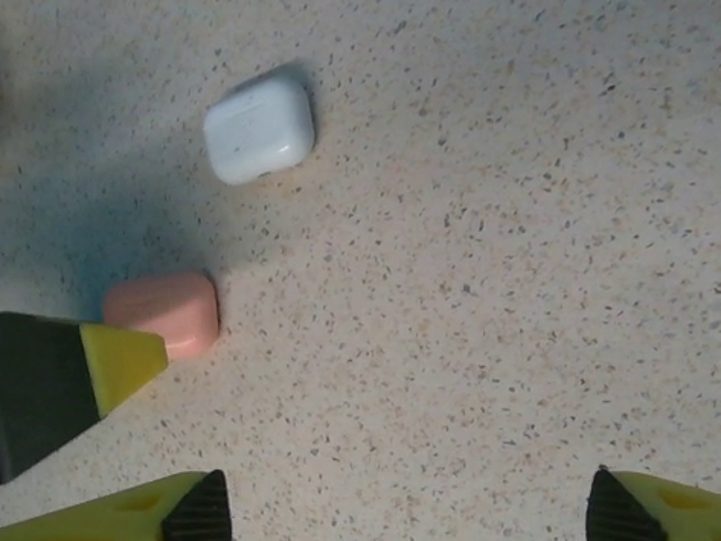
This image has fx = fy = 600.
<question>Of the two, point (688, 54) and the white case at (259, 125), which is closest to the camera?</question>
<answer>point (688, 54)</answer>
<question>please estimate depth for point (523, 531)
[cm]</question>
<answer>about 24.4 centimeters</answer>
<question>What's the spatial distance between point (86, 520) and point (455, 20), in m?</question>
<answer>about 0.256 meters</answer>
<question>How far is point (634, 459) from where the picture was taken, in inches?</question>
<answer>about 8.9 inches</answer>
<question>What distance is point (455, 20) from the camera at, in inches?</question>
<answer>about 10.7 inches</answer>
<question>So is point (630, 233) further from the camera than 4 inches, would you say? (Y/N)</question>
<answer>Y</answer>
